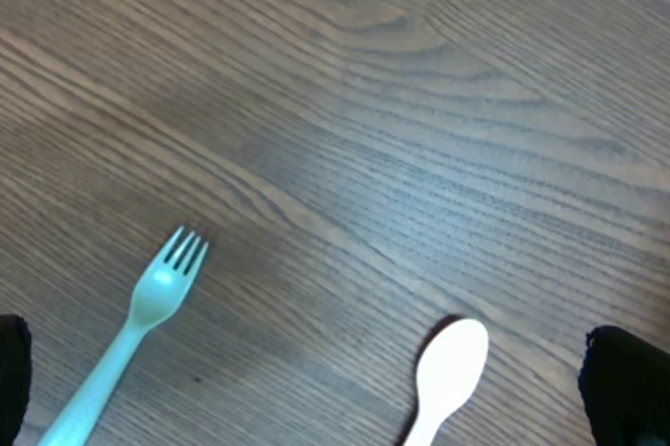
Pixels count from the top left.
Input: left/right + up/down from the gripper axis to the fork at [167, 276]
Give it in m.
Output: The alignment correction needed for the fork at [167, 276] in the gripper's frame is 0.075 m left and 0.121 m down.
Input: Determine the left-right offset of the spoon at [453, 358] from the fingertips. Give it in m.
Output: 0.078 m right to line up with the spoon at [453, 358].
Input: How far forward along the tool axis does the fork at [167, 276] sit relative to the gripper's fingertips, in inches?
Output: Close to 6.5 in.
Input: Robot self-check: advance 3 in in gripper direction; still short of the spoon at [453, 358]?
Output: Yes
